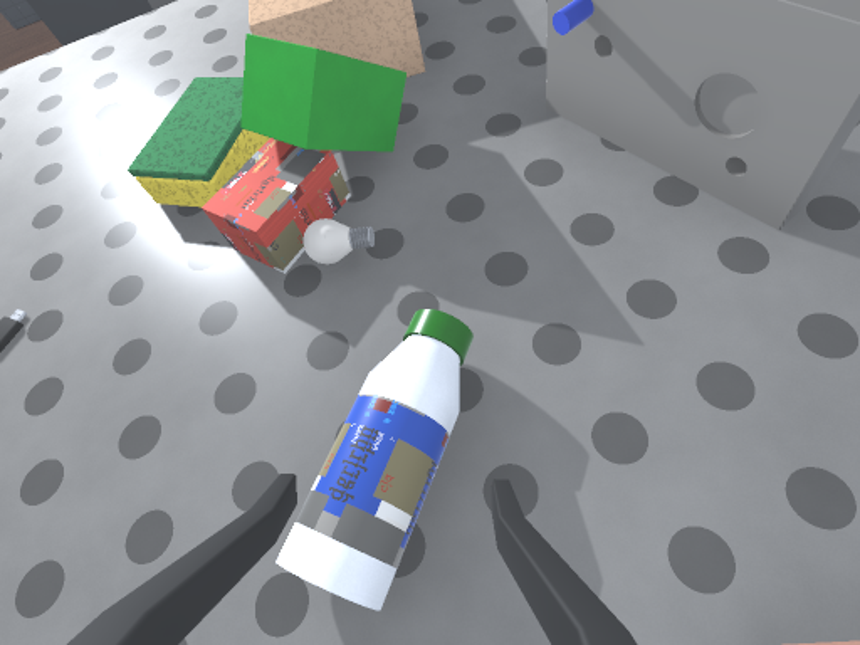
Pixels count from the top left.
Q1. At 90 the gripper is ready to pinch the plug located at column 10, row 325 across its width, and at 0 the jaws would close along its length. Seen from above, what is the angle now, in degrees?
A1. 69 degrees

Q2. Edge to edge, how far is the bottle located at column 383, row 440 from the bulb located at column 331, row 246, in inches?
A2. 2.5 in

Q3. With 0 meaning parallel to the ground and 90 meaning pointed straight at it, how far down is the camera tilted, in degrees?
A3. 57 degrees

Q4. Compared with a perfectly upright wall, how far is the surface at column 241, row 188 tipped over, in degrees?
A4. 90 degrees

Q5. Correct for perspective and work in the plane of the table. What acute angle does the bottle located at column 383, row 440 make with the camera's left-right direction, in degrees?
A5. 67 degrees

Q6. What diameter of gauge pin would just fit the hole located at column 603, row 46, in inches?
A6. 0.5 in

